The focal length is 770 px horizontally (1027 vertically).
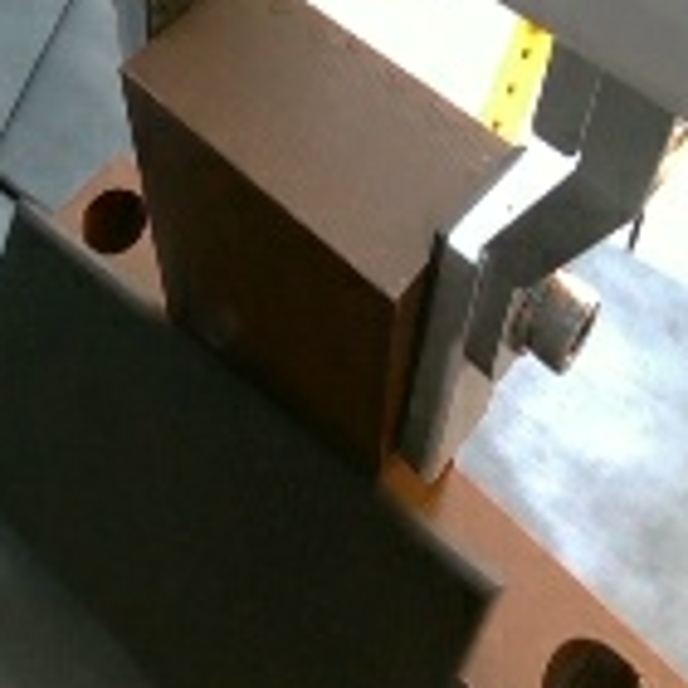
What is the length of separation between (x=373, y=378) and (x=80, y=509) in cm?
7.1

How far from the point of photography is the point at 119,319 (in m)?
0.15

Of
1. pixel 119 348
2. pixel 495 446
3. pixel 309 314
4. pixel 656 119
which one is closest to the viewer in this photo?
pixel 656 119

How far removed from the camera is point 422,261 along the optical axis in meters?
0.11

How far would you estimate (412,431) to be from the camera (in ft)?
0.43

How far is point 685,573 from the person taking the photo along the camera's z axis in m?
0.36

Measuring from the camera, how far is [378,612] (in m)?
0.13

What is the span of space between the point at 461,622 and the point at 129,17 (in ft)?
0.32

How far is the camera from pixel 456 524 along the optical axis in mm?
170

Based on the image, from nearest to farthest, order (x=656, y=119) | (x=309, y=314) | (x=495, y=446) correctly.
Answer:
(x=656, y=119) < (x=309, y=314) < (x=495, y=446)

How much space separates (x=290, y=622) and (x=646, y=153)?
80 mm

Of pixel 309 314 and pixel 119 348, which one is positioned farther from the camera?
pixel 119 348

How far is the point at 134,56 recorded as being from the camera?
0.427 feet

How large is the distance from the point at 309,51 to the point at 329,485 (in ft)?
0.18

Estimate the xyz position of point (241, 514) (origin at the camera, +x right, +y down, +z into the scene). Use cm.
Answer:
(-1.9, 2.4, 13.9)

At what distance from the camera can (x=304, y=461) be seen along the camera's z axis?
0.443 ft

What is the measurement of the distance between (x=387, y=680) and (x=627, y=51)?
0.280 ft

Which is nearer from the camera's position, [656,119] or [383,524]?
[656,119]

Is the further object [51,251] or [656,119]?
[51,251]

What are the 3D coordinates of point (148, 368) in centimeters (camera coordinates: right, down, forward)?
(-3.9, 0.4, 14.9)

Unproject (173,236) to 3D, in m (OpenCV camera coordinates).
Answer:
(-0.032, -0.015, 0.141)

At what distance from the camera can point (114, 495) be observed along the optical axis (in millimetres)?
151

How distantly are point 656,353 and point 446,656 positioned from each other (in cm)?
34.0
